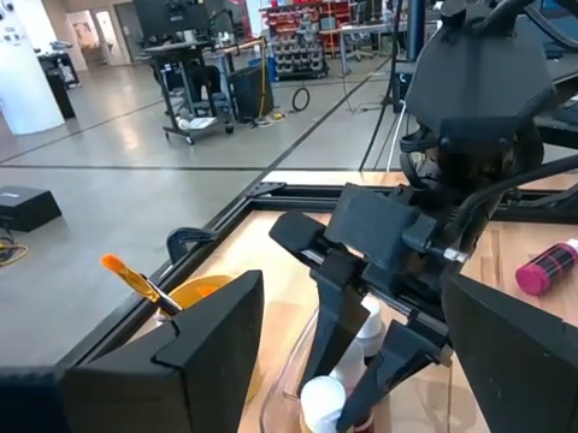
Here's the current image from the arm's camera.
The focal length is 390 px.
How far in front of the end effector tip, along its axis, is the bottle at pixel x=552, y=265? about 297 millimeters
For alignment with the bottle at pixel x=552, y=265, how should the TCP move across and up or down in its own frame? right by 251 millimeters and down by 141 millimeters
